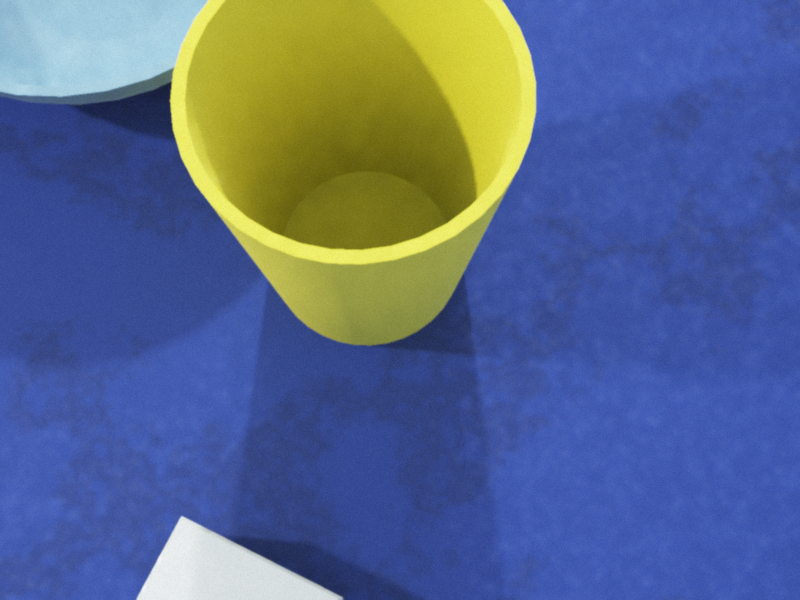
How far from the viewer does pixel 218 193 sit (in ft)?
0.892

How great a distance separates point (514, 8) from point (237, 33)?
5.13 inches

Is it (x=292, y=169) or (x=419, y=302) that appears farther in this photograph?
(x=292, y=169)

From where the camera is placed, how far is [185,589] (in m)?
0.317

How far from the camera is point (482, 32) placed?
295mm

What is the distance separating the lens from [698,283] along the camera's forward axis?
0.374 metres

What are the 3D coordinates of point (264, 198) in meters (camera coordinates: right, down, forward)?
(-0.037, -0.027, 0.351)

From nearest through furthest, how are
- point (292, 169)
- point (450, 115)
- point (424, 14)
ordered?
point (424, 14), point (450, 115), point (292, 169)

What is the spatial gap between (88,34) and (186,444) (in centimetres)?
13.1

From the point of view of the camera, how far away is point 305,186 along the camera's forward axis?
1.229 ft

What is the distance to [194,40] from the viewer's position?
0.283 m

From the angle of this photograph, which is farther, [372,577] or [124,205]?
[124,205]

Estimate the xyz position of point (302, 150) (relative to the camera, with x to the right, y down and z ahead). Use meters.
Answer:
(-0.027, -0.041, 0.358)

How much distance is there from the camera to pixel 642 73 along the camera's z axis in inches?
15.55

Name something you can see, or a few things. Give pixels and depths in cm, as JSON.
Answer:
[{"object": "cup", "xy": [355, 146], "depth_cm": 36.8}]

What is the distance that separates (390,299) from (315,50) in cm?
6.6

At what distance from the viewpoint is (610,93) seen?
393 millimetres

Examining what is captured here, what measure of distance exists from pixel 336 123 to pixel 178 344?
3.05 inches
